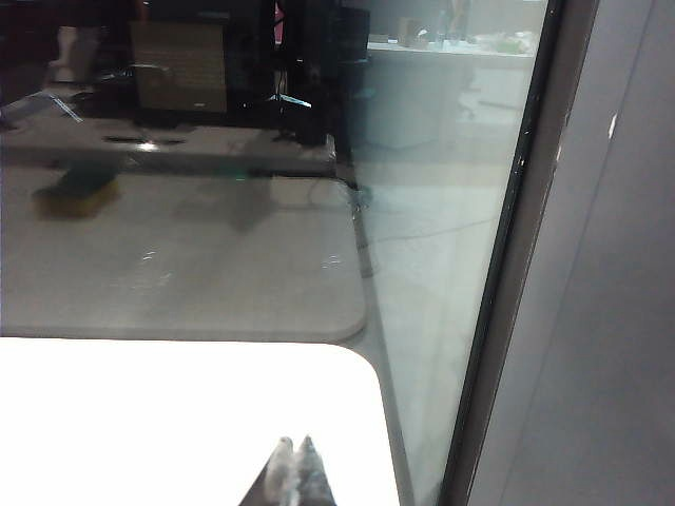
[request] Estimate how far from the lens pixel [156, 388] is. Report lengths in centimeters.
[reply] 38
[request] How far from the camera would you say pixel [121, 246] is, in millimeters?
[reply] 594
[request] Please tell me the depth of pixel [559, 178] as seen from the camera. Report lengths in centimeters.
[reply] 36
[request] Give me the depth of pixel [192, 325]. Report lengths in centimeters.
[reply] 46
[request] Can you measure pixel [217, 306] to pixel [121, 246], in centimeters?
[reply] 19
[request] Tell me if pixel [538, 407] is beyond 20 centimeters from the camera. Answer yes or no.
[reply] yes
